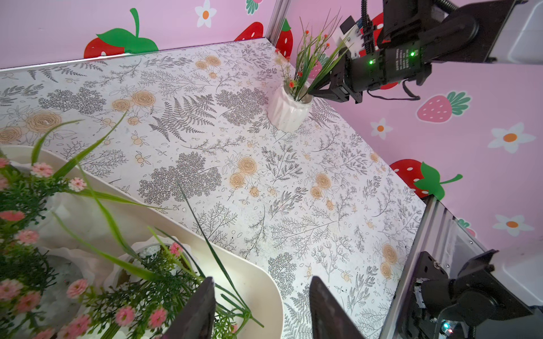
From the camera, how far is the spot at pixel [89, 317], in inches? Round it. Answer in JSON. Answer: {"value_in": 5}
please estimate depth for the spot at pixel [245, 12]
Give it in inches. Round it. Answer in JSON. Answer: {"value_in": 22}
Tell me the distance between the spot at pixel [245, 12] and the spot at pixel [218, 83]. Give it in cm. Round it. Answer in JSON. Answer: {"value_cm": 26}
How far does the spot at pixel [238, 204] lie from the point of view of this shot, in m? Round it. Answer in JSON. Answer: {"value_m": 0.34}
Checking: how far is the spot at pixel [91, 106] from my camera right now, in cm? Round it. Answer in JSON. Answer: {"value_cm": 33}
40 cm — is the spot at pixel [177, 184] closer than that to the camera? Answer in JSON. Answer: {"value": true}
